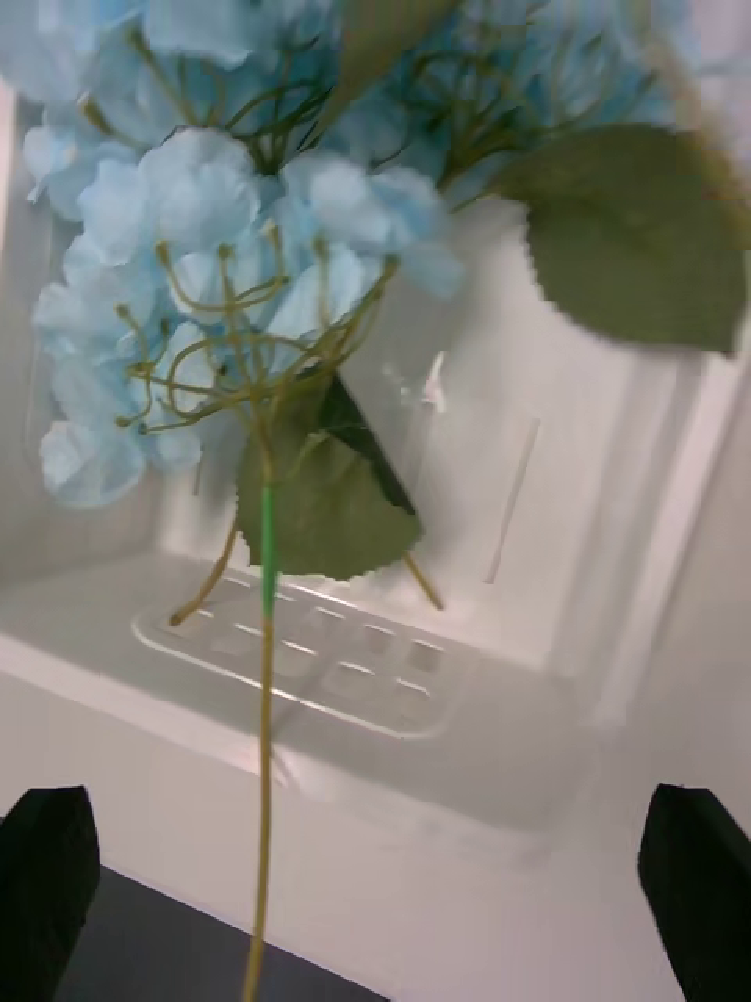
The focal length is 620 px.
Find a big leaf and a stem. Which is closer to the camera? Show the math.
Big leaf: at (640, 235), depth ≈ 23.7 cm
Stem: at (218, 572), depth ≈ 29.4 cm
Comparison: 23.7 < 29.4
Answer: big leaf
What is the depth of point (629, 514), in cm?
26.8
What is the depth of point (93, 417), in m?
0.231
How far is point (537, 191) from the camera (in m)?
0.246
